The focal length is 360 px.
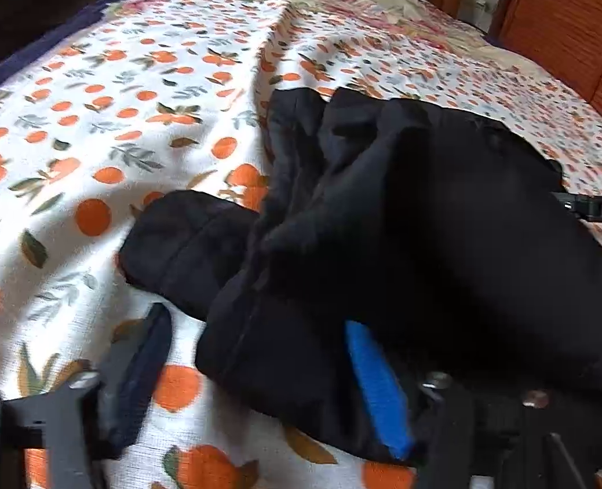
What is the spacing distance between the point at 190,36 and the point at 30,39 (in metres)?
0.854

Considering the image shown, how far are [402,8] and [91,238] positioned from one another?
1.463m

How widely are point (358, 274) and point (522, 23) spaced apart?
6.078 feet

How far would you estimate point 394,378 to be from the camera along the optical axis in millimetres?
84

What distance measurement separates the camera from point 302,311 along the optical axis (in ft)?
0.377

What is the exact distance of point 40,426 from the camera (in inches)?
2.17

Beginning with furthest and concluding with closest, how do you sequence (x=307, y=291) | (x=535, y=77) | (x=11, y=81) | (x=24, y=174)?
1. (x=535, y=77)
2. (x=11, y=81)
3. (x=24, y=174)
4. (x=307, y=291)

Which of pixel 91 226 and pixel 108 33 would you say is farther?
pixel 108 33

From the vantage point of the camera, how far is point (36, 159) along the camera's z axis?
0.645ft

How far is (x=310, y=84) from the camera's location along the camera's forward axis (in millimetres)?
357

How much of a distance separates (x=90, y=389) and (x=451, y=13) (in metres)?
2.187

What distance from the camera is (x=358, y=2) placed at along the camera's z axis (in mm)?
1055

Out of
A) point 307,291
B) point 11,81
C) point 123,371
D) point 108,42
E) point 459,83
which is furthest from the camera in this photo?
point 459,83

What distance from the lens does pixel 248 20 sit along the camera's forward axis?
55.5cm

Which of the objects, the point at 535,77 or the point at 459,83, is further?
the point at 535,77

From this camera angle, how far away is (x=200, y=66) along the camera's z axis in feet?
1.145

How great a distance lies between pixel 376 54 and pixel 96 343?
58.8 centimetres

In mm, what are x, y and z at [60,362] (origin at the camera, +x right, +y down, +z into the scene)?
(-86, 45, 105)

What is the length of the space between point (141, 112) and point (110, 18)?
1.333 feet

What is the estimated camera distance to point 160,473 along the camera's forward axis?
0.303ft

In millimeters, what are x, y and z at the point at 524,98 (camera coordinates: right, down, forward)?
(536, -327, 673)

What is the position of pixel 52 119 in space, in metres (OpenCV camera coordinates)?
(-0.205, -0.104, 0.234)
